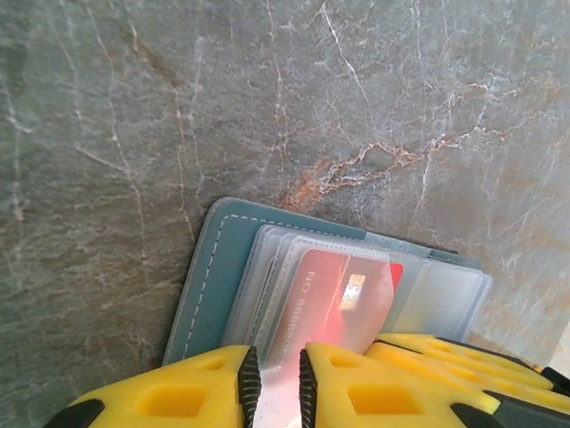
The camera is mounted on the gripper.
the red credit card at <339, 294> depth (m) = 0.110
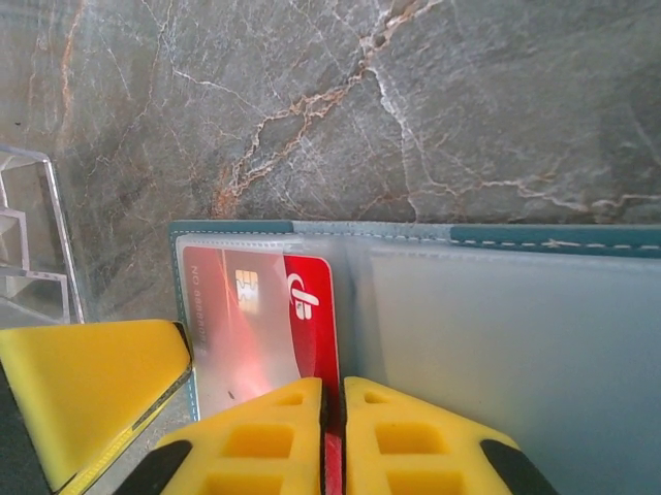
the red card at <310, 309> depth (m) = 0.089
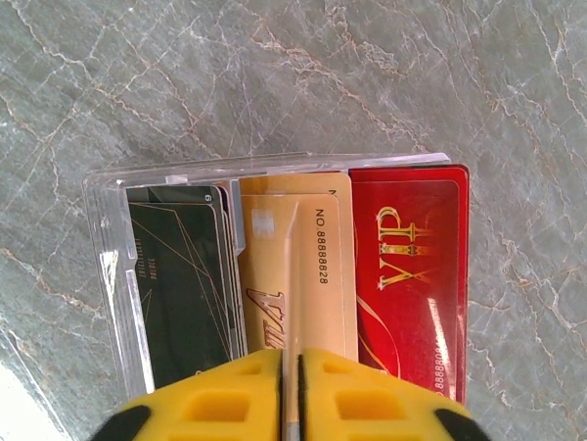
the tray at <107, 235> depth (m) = 0.152
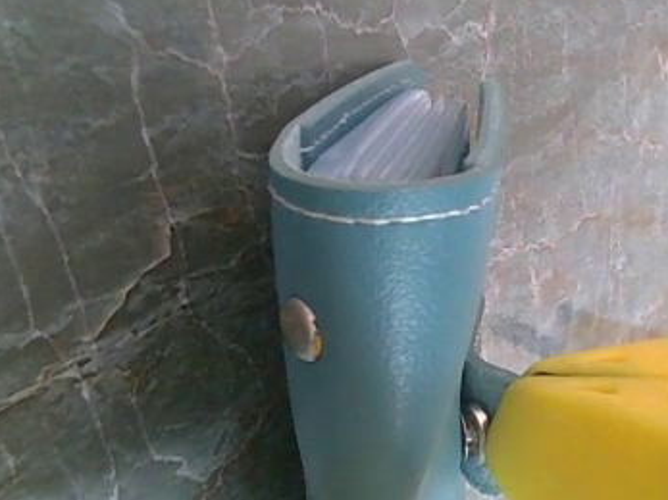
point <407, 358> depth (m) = 0.077
